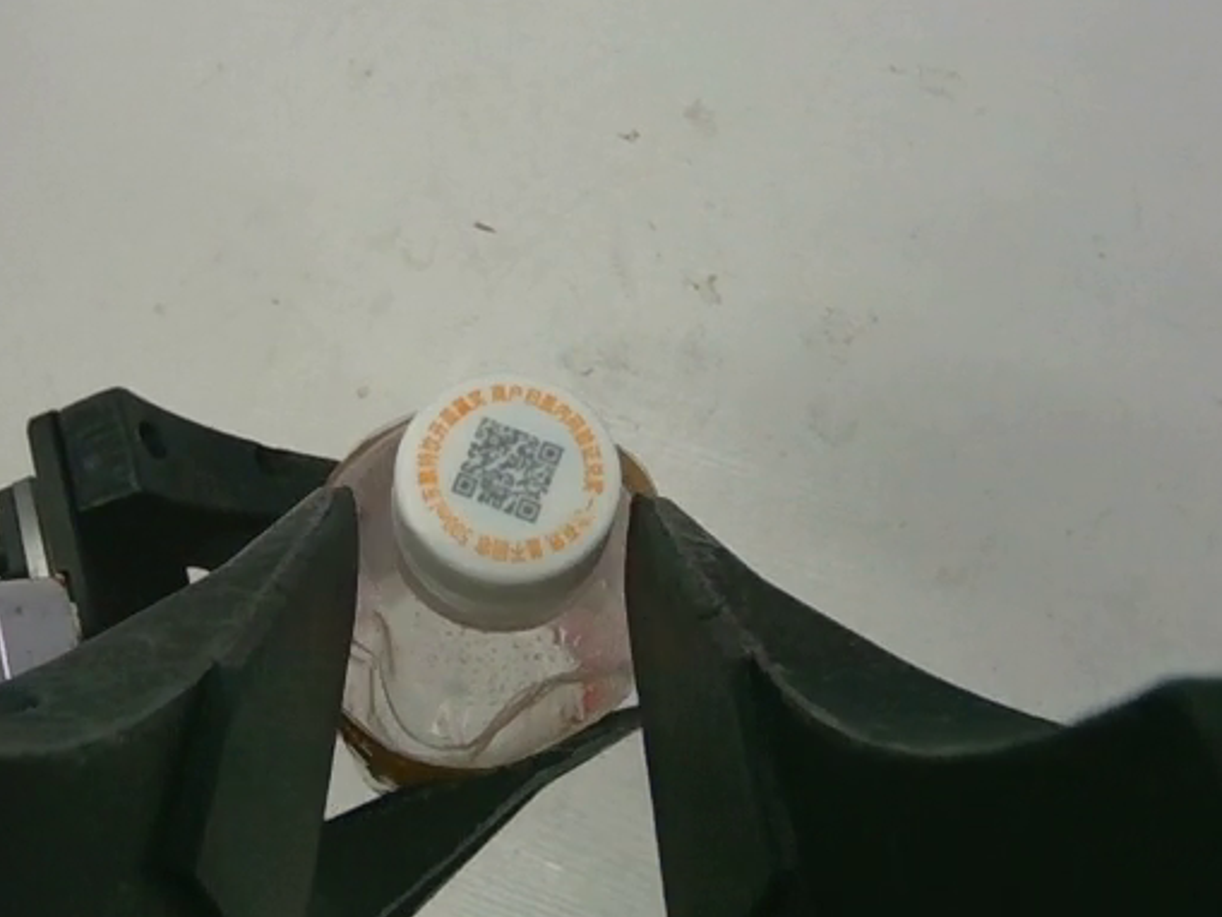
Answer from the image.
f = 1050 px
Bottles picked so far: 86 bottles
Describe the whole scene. A black gripper is closed around a clear bottle, seen from above. The bottle has a white cap with a QR code ringed by orange Chinese text. Below it is a pale surface with small marks and specks of dirt.
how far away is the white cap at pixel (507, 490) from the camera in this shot Roughly 13.3 cm
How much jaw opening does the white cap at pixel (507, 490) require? Roughly 2.8 cm
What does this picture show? It shows a white-capped bottle held between the dark jaws of a gripper over a scuffed, pale surface.
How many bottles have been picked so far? 86 bottles have been picked so far.
